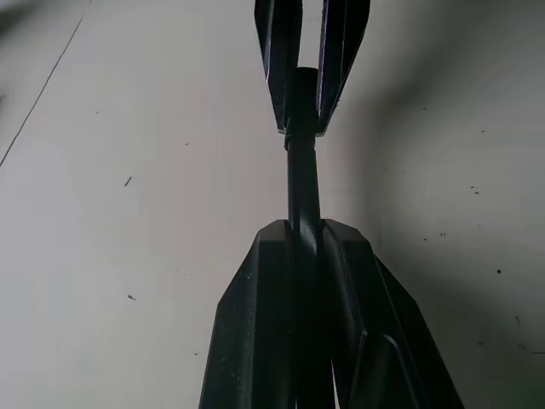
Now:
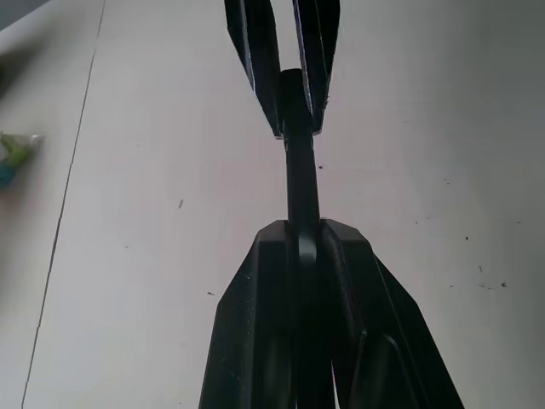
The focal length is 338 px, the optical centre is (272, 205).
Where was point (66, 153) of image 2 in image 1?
[19, 119]
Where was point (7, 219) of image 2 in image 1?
out of view
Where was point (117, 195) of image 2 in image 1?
[60, 168]
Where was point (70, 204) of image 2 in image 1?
[4, 175]
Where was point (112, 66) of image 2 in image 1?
[94, 33]
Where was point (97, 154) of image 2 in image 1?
[51, 122]
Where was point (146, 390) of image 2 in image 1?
out of view
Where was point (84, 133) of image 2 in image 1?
[45, 98]
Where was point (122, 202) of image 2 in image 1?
[63, 176]
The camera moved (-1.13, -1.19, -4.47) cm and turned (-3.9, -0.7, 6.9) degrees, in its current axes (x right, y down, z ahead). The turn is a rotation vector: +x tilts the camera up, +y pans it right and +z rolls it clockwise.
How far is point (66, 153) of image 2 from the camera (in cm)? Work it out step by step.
Match in image 1: (19, 119)
Lens distortion: small
Corrected for the turn = (19, 119) rotated by (3.9, 0.7, -6.9) degrees = (11, 126)
Shift in x = 11 - 66 = -55 px
Pixels from centre = 11 - 272 = -261 px
Depth = (focal length × move right - pixels from centre × move ahead) / shift = (338 × (-1.13) - (-261) × (-4.47)) / (-55) = (-381.94 - 1166.67) / (-55) = -1548.61 / (-55) = 28.2 cm
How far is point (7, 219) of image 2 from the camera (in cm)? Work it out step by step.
Match in image 1: out of view, so can't triangulate
Depth by eye ≈ 26.5 cm
